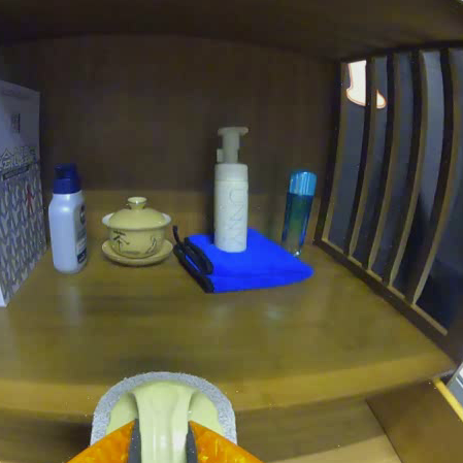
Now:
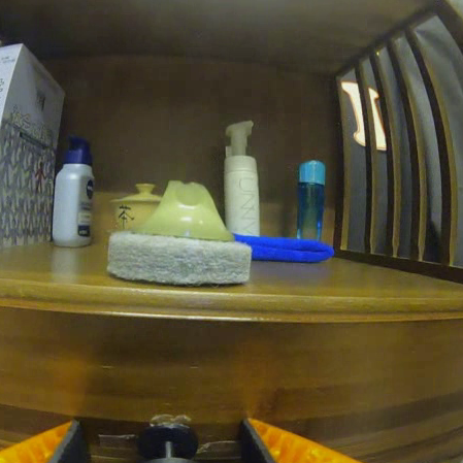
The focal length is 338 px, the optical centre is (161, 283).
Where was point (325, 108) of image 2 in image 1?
[325, 91]
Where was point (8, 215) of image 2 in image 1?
[11, 262]
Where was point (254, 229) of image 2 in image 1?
[241, 239]
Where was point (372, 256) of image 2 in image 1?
[349, 260]
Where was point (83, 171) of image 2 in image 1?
[74, 201]
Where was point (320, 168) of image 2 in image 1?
[311, 178]
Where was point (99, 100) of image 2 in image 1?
[76, 90]
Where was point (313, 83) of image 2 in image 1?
[316, 64]
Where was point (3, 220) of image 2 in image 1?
[8, 270]
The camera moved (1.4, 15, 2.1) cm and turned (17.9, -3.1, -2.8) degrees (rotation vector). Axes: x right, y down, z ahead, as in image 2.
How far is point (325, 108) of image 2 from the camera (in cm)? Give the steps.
Same point in image 1: (325, 91)
Lens distortion: too large to triangulate
Estimated depth ≈ 45.0 cm
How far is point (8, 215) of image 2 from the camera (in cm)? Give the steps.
Same point in image 1: (11, 262)
Lens distortion: too large to triangulate
Estimated depth ≈ 31.1 cm
